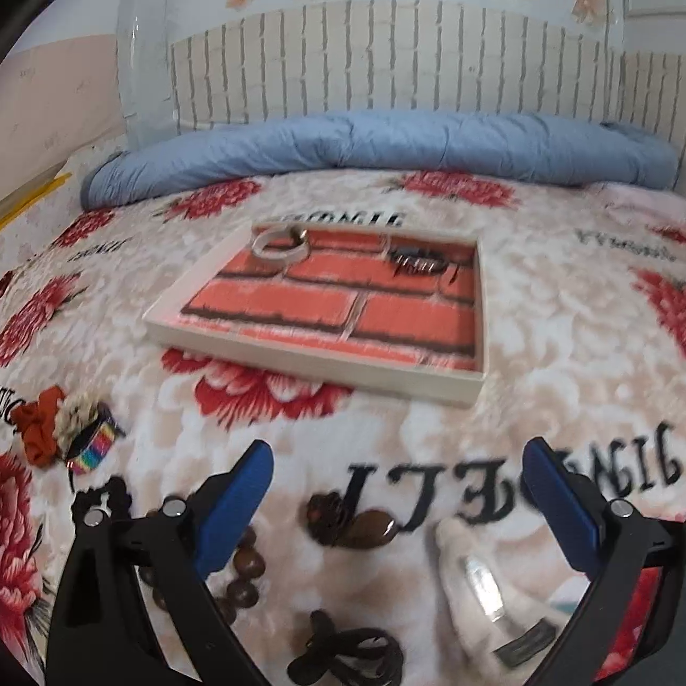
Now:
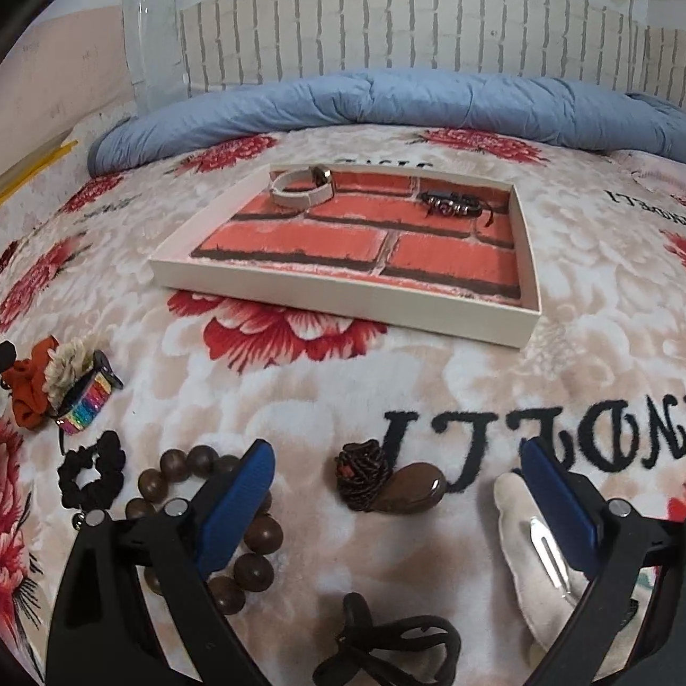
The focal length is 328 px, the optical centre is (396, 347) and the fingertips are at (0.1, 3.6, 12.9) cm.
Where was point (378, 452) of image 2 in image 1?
[340, 500]
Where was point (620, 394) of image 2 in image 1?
[564, 443]
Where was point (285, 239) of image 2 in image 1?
[265, 301]
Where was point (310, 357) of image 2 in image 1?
[287, 416]
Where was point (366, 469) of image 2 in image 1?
[331, 513]
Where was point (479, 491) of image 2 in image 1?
[426, 532]
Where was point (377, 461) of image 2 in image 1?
[340, 506]
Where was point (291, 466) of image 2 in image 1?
[272, 509]
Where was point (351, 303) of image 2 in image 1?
[320, 370]
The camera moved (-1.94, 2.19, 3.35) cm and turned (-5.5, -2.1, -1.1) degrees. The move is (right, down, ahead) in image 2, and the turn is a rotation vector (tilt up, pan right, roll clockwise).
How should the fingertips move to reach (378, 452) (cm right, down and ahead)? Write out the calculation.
Same point in image 1: (340, 500)
Lens distortion: too large to triangulate
Depth: about 15.0 cm
Right of the camera: about -0.8 cm
Down from the camera: about 5.0 cm
From the fingertips = (right, down, depth) - fingertips = (-0.8, 5.0, 15.0) - (0.1, 3.6, 12.9) = (-0.9, 1.4, 2.1) cm
Is that point where the fingertips would close? no
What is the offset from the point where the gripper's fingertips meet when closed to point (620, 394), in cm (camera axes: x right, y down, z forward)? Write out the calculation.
Same point in image 1: (564, 443)
Lens distortion: too large to triangulate
Depth: about 18.2 cm
Right of the camera: about 15.1 cm
Down from the camera: about 3.2 cm
From the fingertips = (right, down, depth) - fingertips = (15.1, 3.2, 18.2) - (0.1, 3.6, 12.9) = (15.0, -0.4, 5.3) cm
Is that point where the fingertips would close? no
